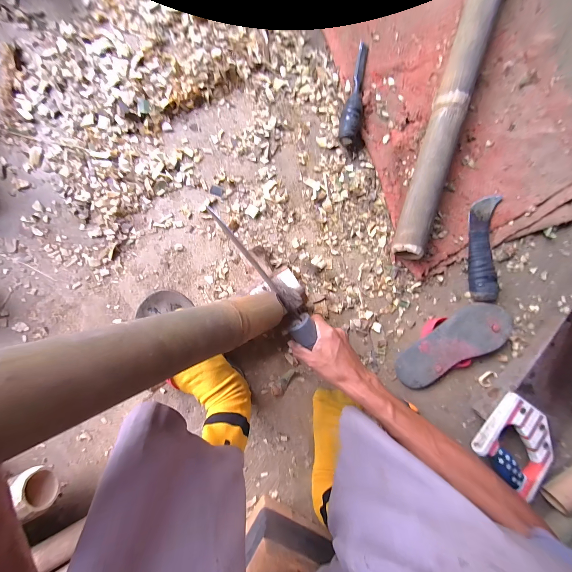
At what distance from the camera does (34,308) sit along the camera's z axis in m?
0.449

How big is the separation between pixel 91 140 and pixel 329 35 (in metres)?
0.471

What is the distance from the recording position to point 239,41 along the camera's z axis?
0.460m

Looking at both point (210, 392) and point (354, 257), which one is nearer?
point (210, 392)

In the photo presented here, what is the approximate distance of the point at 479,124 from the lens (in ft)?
1.644

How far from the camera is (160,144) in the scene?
0.460 m

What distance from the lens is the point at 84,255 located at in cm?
45.2

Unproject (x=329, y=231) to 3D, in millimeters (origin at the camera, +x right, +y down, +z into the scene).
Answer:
(83, -105, 488)

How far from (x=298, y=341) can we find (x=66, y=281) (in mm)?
427

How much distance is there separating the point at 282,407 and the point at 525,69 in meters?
0.826

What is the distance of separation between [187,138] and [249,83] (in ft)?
0.502

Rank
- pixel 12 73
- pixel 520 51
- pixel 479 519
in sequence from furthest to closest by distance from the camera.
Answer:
pixel 520 51 → pixel 12 73 → pixel 479 519

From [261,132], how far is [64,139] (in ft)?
1.126

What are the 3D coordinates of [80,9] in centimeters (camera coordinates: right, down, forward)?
(-35.6, -47.9, 43.8)

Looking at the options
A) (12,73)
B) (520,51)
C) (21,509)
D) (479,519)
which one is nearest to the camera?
(479,519)

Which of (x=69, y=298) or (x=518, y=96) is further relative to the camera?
(x=518, y=96)

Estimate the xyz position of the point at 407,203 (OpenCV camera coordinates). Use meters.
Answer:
(0.220, -0.150, 0.457)

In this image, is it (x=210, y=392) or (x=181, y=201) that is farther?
(x=181, y=201)

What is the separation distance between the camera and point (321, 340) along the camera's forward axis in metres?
0.370

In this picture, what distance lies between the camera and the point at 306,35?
1.570ft

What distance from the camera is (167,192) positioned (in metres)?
0.462

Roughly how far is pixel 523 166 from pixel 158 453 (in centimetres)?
75.1

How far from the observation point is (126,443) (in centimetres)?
20.6
